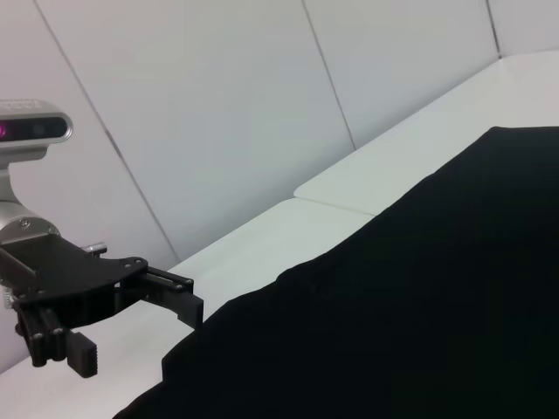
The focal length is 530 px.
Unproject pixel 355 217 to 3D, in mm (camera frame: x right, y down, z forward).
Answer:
(98, 9, 725)

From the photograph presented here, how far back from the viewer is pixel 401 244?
1.978 ft

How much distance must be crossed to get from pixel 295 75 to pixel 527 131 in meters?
0.39

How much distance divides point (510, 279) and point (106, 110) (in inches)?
23.87

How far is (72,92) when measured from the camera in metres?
0.77

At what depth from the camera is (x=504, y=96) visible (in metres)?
0.92

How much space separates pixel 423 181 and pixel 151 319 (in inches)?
16.20

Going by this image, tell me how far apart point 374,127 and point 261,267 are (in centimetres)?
44.7

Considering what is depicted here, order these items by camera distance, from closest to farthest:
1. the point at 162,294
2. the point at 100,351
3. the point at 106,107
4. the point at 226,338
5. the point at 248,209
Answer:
the point at 162,294, the point at 226,338, the point at 100,351, the point at 106,107, the point at 248,209

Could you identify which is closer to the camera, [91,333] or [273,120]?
[91,333]

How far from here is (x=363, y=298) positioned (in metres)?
0.54

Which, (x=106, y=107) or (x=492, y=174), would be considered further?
(x=106, y=107)

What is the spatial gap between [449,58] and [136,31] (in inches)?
24.06

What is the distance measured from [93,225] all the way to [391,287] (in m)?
0.50

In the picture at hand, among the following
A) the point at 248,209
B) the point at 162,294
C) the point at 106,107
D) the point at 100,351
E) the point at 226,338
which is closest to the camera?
the point at 162,294

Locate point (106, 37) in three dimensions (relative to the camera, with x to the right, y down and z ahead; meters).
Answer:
(-0.258, -0.252, 0.775)

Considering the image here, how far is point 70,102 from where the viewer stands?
2.542 feet

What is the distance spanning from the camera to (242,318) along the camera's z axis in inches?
23.45

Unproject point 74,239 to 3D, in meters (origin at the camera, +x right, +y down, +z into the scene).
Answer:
(-0.322, 0.044, 0.816)

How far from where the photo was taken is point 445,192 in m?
0.68

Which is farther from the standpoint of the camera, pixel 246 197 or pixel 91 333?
pixel 246 197

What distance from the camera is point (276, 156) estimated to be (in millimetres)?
939

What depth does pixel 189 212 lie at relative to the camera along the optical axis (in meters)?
0.89
